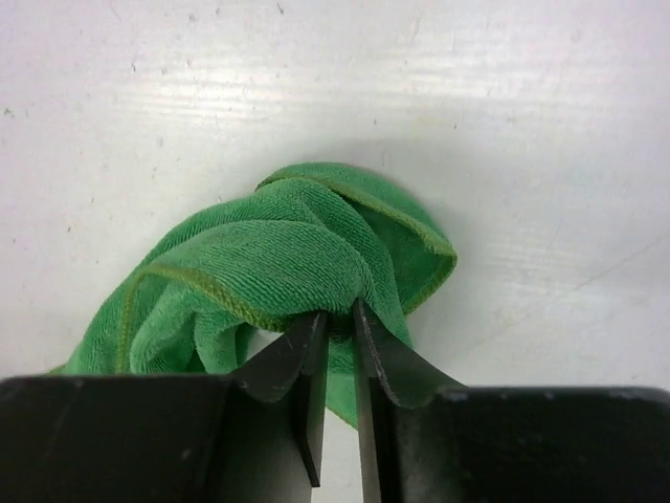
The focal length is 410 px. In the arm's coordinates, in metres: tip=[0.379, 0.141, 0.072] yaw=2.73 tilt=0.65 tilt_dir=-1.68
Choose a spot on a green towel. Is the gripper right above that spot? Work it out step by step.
Green towel: pixel (283, 262)
Spot straight below the gripper: (339, 307)
Gap right in the picture ≈ -0.017 m
Gap up in the picture ≈ 0.019 m
Picture right, in the arm's axes = (cos(yaw), sin(yaw)) = (cos(2.73), sin(2.73)) = (-0.916, 0.400)
Picture up, in the arm's axes = (-sin(yaw), cos(yaw)) = (-0.400, -0.916)
Move = gap right * picture right + gap up * picture up = -0.017 * (-0.916, 0.400) + 0.019 * (-0.400, -0.916) = (0.008, -0.024) m
New position = tip + move = (0.379, 0.141) + (0.008, -0.024) = (0.387, 0.117) m
Length of the move = sqrt(0.008^2 + (-0.024)^2) = 0.025 m
Lined up (within 0.02 m)? 0.025 >= 0.02, so no
